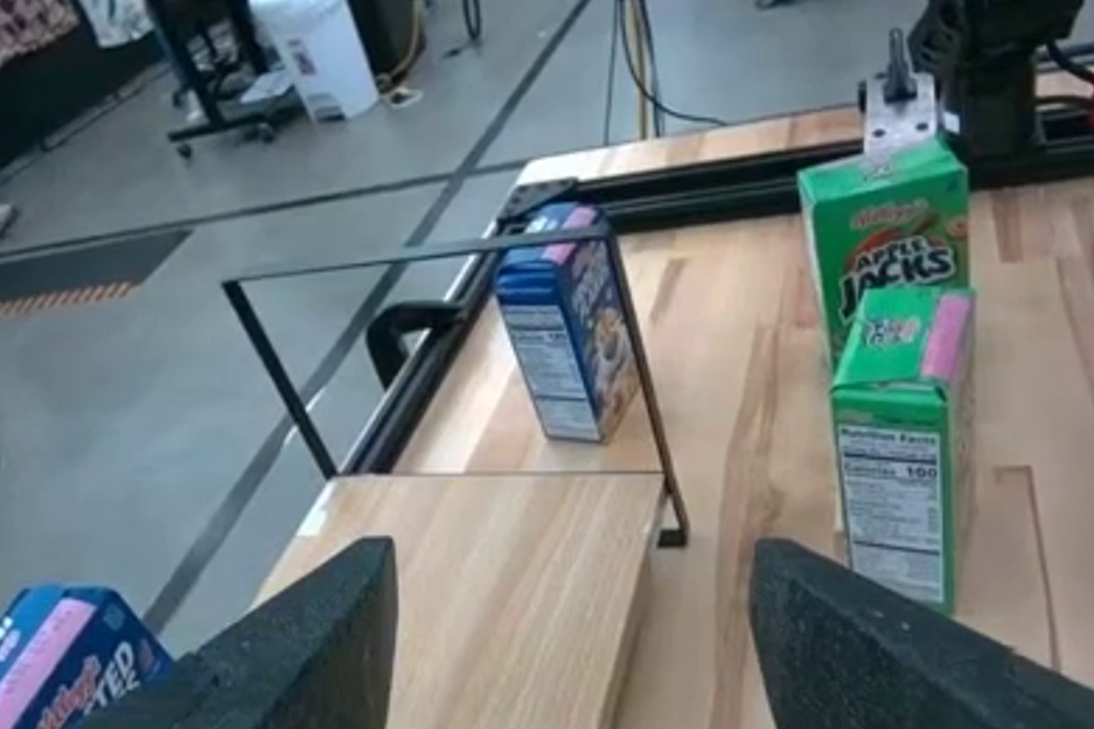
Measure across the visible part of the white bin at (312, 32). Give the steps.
Physical size ≈ 37.3 cm
Edge pixels: (278, 58), (356, 36)
Apparent size = √((356 - 278)² + (58 - 36)²) = 81 px
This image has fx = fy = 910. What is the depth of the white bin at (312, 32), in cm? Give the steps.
Depth = focal length · physical size / apparent size = 910 · 37.3 / 81 = 419.0 cm
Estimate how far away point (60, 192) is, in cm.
479.2
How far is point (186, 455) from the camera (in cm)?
236.9
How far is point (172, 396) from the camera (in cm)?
264.6
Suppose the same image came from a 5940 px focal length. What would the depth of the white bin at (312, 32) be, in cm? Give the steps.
Depth = focal length · physical size / apparent size = 5940 · 37.3 / 81 = 2735.3 cm
